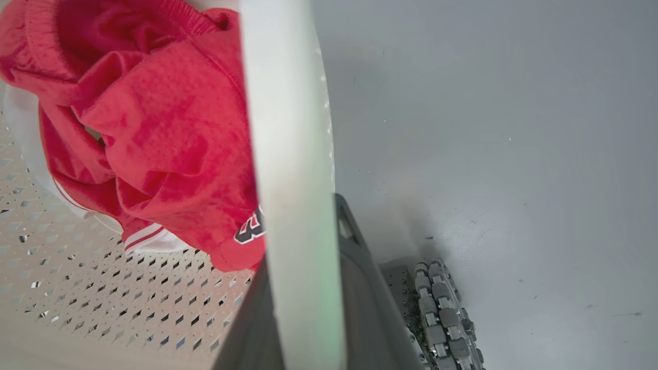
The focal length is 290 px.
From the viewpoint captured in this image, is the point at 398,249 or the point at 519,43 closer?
the point at 519,43

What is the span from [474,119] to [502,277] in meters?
0.274

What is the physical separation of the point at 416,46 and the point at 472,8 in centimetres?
8.3

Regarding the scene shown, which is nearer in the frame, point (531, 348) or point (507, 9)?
point (507, 9)

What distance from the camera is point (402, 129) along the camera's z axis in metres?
0.456

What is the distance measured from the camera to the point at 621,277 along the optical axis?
18.02 inches

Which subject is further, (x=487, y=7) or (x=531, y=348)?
(x=531, y=348)

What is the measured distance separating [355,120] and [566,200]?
0.338 metres

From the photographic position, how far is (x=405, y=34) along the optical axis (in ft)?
1.360

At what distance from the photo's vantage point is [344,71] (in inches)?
17.39

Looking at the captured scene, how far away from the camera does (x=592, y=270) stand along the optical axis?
0.463m

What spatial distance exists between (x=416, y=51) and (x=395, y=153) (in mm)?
152

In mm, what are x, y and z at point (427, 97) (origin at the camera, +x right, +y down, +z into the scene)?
(146, -132, 437)

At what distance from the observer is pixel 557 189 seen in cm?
43.7

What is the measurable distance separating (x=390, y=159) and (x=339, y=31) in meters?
0.208

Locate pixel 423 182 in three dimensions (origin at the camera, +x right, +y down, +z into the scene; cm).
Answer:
(15.2, -0.5, 47.3)

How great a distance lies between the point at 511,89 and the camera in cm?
41.1

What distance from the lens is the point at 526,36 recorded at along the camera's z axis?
1.278 ft

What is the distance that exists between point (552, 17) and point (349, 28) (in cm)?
26.4

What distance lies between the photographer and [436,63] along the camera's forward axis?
0.422 m

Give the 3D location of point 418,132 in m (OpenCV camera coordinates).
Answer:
(0.138, -0.082, 0.454)
